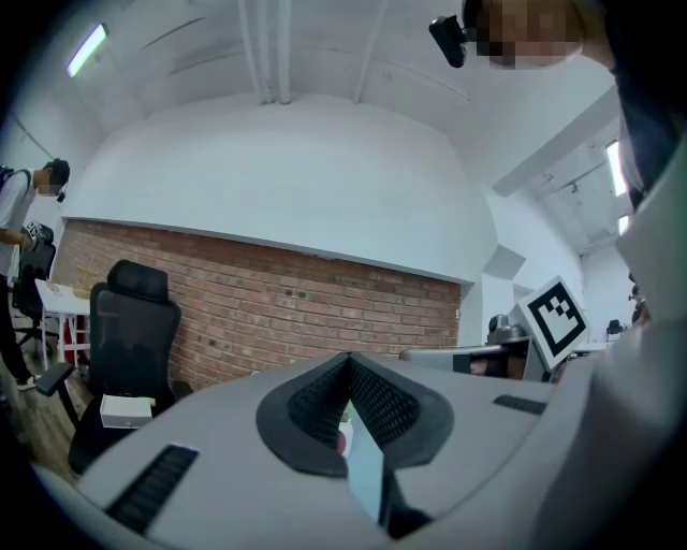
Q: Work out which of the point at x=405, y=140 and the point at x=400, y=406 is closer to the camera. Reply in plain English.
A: Of the point at x=405, y=140 and the point at x=400, y=406, the one in front from the camera's view is the point at x=400, y=406.
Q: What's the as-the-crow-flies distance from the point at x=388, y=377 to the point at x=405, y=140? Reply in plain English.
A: The straight-line distance between the point at x=388, y=377 and the point at x=405, y=140 is 65.5 in.
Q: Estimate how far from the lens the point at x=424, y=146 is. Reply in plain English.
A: As far as I can tell, the point at x=424, y=146 is 45.5 in from the camera.
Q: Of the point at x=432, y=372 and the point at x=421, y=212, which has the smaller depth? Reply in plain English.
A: Between the point at x=432, y=372 and the point at x=421, y=212, the one that comes first in depth is the point at x=432, y=372.
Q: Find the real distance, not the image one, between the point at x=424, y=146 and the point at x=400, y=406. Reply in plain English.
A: The 3D distance between the point at x=424, y=146 and the point at x=400, y=406 comes to 69.1 in.
